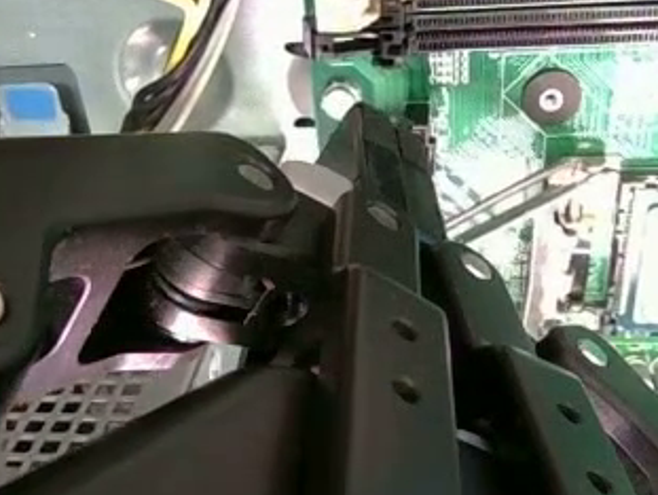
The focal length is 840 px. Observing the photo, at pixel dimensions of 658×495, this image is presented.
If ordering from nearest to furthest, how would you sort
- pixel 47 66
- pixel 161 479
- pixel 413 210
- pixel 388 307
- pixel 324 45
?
pixel 161 479
pixel 388 307
pixel 413 210
pixel 324 45
pixel 47 66

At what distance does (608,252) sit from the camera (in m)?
0.192

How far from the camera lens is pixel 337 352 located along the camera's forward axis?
92mm

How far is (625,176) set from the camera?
18.3cm

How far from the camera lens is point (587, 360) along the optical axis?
12.8 centimetres

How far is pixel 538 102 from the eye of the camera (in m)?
0.179

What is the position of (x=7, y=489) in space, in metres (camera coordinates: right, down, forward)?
(-0.025, 0.019, 0.064)

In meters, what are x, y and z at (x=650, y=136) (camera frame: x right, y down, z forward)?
(0.067, -0.023, 0.179)

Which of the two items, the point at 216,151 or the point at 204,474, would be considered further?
the point at 216,151

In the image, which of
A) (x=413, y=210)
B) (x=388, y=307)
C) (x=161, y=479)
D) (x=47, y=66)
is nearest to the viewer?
(x=161, y=479)

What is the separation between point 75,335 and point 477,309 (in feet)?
0.192

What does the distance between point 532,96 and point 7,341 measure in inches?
5.25

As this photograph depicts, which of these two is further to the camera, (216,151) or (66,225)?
(216,151)

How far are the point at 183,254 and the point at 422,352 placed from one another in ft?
0.122

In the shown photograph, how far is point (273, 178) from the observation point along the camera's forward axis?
0.414 feet

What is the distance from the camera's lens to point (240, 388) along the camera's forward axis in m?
0.087

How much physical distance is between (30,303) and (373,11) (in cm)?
10.2

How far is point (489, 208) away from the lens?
192mm

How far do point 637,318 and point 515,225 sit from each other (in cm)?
3.7

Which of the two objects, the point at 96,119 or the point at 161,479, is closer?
the point at 161,479

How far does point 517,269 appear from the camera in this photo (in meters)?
0.200

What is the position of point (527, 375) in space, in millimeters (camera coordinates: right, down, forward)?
(25, 16, 105)

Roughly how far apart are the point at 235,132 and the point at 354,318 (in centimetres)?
11.4
